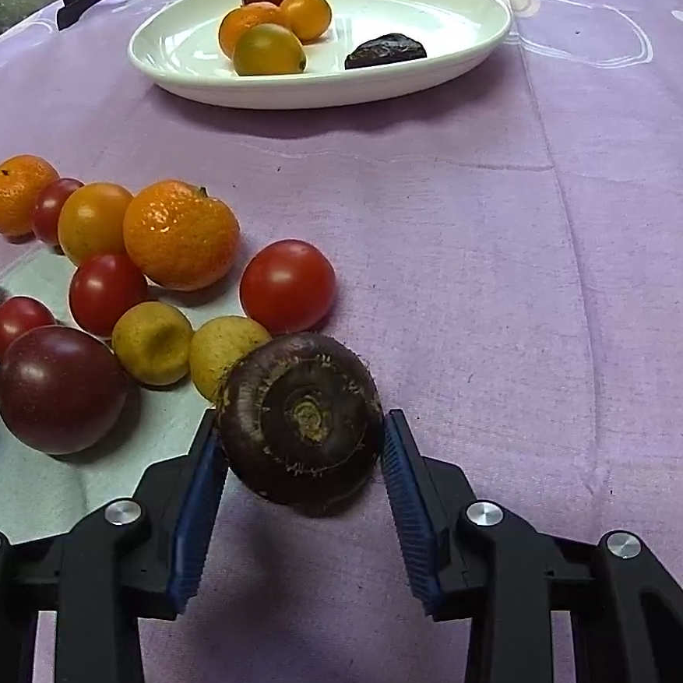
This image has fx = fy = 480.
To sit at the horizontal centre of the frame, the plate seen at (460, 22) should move left.
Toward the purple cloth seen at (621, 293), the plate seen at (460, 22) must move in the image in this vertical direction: down.
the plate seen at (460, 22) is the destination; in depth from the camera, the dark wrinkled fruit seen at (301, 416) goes farther
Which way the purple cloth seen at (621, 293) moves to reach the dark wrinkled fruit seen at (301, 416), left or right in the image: left.
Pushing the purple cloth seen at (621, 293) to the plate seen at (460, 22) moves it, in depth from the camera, farther
